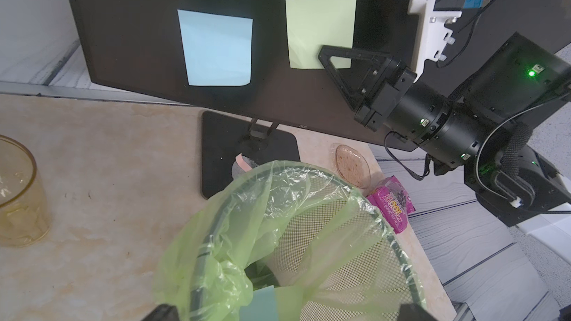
> Shift the hand to face the pale green sticky note at 318,22: how much over and up or down?
4.3 centimetres to the right / 11.0 centimetres up
> Checking alignment with the blue sticky note at 217,51: does the arm go left or right?
Left
> Would the gripper still be short of the pale green sticky note at 318,22 after advancing 10 centimetres in the direction it points?
Yes
> Given the gripper's current pointing direction, how far ahead of the fingertips is the blue sticky note at 217,51?
~23.8 centimetres
